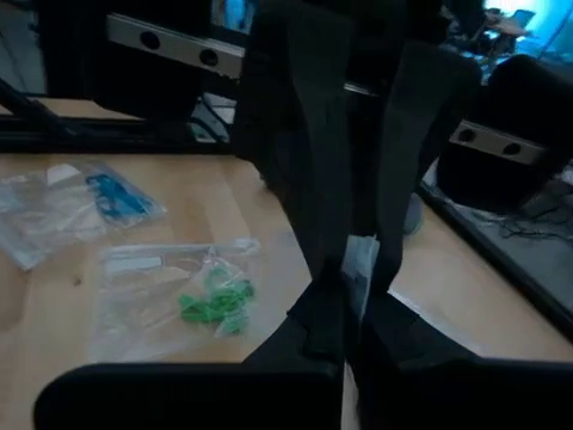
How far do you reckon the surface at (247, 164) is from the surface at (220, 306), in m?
0.286 m.

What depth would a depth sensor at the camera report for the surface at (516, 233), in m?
2.056 m.

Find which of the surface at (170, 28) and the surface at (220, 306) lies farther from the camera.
The surface at (220, 306).

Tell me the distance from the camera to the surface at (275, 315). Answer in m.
0.365 m.

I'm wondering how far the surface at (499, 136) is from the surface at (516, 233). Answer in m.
2.239 m.

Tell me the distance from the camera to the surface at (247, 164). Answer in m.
0.592 m.

